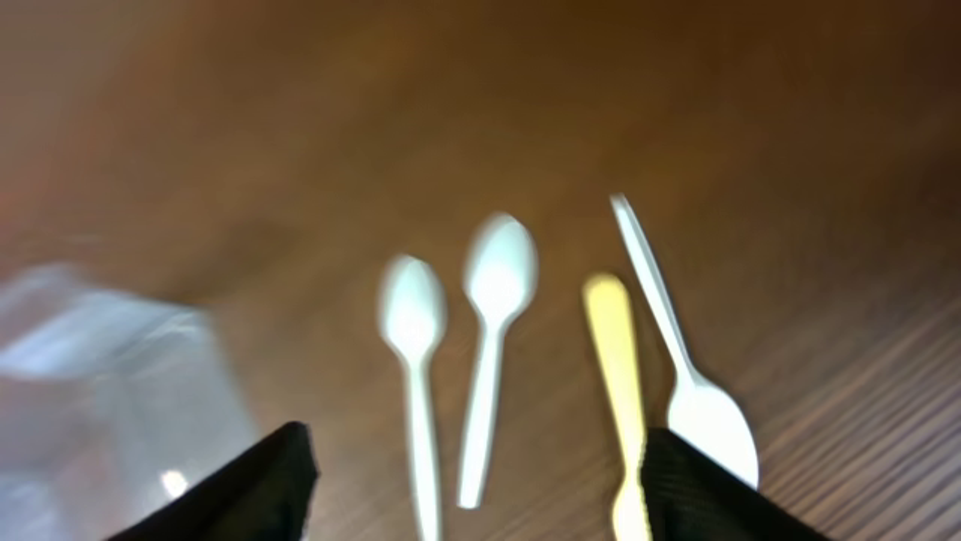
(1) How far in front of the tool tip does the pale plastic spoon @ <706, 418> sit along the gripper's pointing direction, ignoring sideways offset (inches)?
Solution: 4.6 in
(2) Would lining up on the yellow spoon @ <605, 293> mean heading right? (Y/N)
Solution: Y
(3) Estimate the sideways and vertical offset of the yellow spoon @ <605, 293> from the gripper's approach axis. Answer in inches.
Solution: Right: 2.7 in / down: 2.0 in
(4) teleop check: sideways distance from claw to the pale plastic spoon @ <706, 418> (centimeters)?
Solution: Right: 11.4 cm
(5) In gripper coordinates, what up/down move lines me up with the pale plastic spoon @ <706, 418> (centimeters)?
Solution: Down: 9.6 cm
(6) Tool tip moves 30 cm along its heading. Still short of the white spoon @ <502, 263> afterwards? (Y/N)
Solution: N
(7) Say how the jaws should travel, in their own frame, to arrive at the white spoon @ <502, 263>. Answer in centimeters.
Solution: Right: 1.4 cm / down: 4.2 cm / forward: 18.3 cm
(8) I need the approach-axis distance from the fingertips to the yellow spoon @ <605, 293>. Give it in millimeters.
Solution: 162 mm
